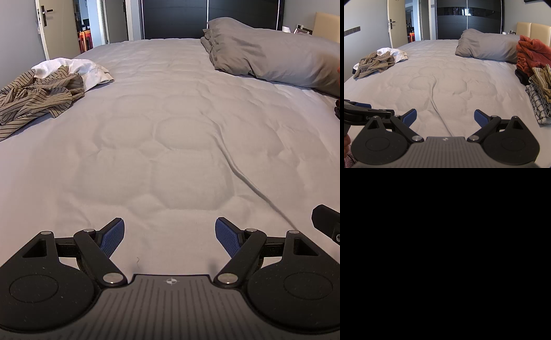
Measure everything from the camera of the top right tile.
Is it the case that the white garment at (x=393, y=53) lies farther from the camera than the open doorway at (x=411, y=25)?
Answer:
no
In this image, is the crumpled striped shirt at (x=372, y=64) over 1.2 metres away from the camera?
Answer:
no
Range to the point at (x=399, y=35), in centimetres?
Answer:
201.9 centimetres
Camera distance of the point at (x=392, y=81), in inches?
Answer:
17.1 inches
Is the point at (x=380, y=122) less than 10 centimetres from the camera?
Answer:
yes
